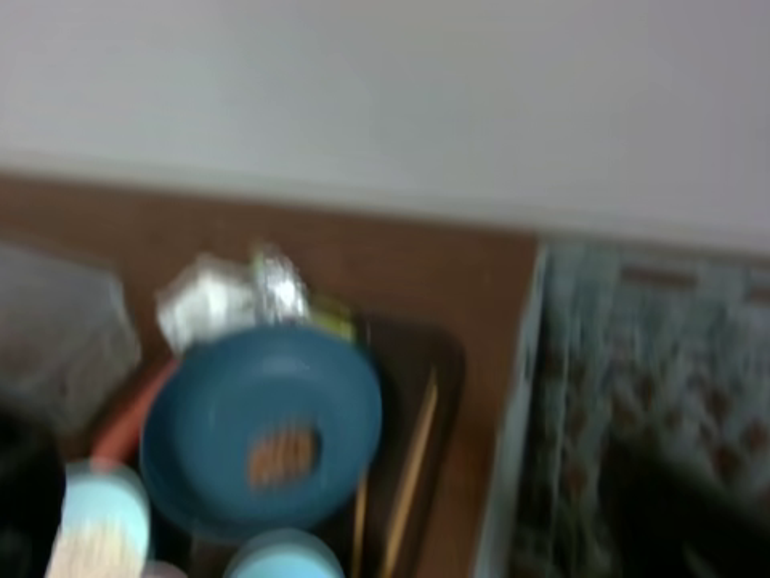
(1) teleop check: sideways distance from claw to the dark blue plate at (x=281, y=376)?
Options: left by 5.4 cm | right by 5.4 cm
Solution: left by 5.4 cm
(2) Is the dark blue plate at (x=281, y=376) still farther away than 50 cm along the line the tool tip is pointing?
Options: Yes | No
Solution: No
